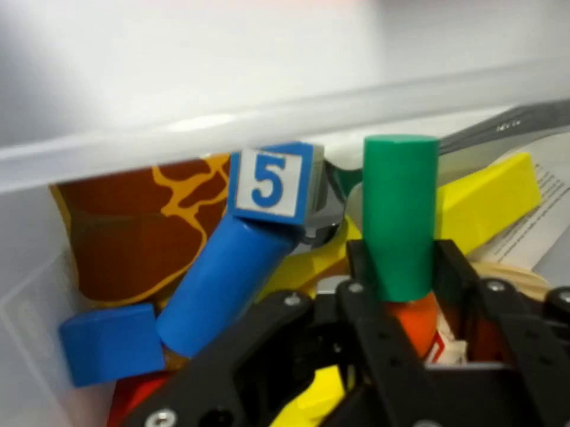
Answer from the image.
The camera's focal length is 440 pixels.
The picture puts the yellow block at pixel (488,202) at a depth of 18.4 centimetres.
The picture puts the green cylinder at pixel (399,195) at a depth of 15.1 centimetres.
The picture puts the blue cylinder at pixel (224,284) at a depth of 17.1 centimetres.
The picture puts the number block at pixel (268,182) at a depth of 15.8 centimetres.
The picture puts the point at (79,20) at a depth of 18.0 centimetres.
